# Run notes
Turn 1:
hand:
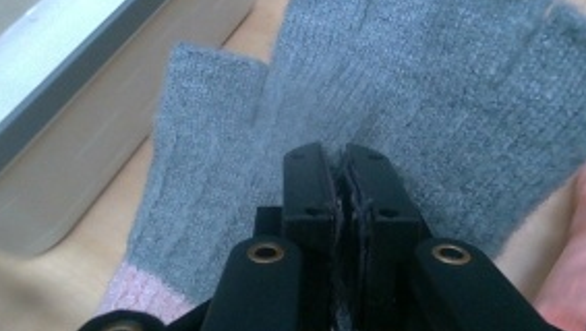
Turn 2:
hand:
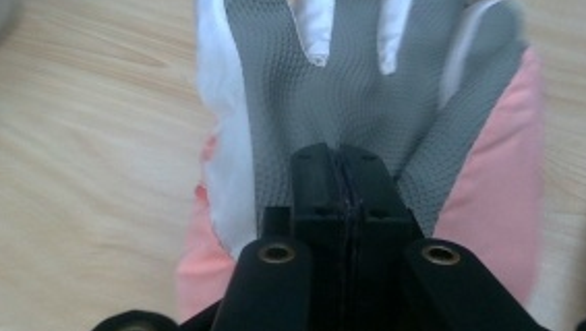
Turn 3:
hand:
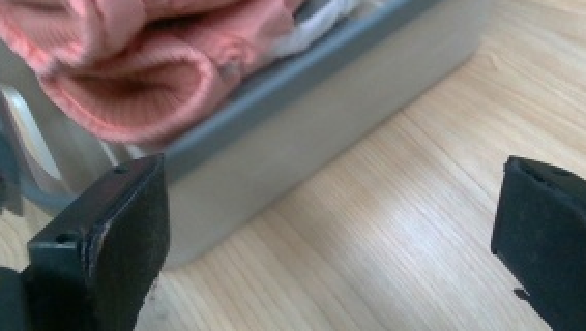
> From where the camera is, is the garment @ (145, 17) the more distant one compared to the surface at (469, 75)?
No.
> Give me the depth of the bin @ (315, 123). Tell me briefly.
Somewhere near 21.3 cm.
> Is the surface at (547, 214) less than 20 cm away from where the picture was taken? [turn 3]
Yes.
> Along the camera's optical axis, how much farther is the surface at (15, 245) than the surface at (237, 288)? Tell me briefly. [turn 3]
By about 3.6 cm.
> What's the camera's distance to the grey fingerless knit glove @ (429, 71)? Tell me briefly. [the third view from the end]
About 11.1 cm from the camera.
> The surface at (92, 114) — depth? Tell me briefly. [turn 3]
About 20.0 cm.
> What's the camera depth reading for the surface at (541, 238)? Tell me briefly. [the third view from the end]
22.7 cm or so.
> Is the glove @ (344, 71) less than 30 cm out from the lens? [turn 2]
Yes.
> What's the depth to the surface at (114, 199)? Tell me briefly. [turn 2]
The depth is 21.8 cm.
